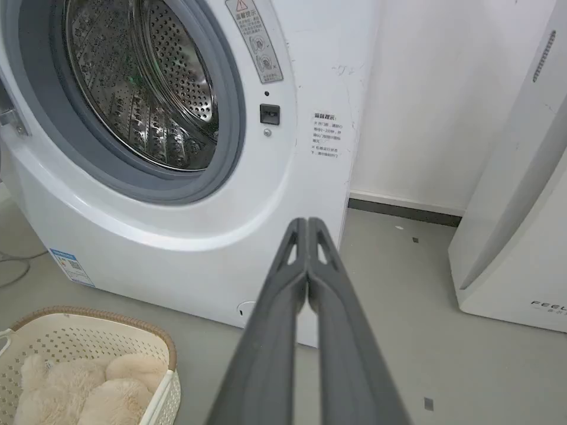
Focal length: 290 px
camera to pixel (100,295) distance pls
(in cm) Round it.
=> It's about 71 centimetres away.
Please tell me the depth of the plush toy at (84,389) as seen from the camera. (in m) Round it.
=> It's roughly 0.45 metres from the lens.
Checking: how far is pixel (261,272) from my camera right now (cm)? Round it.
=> I'd estimate 47 centimetres.
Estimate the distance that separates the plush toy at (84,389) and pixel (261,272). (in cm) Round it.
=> Straight line: 32 centimetres.
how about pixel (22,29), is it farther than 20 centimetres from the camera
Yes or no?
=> Yes
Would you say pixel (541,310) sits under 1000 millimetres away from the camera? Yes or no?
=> Yes
